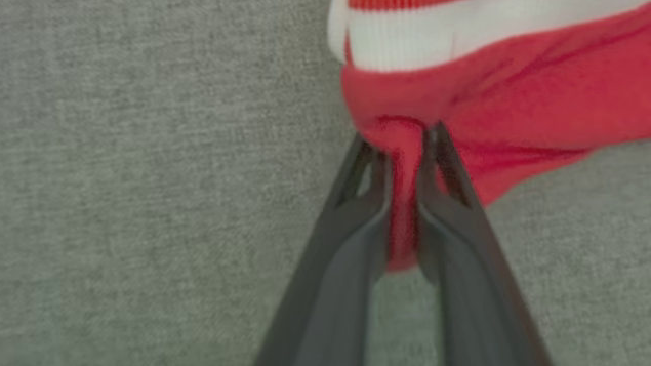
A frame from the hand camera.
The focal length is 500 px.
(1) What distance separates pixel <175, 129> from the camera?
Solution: 11.4 centimeters
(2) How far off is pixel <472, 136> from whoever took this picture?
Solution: 11.0 centimeters
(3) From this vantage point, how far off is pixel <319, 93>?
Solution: 11.3 centimeters
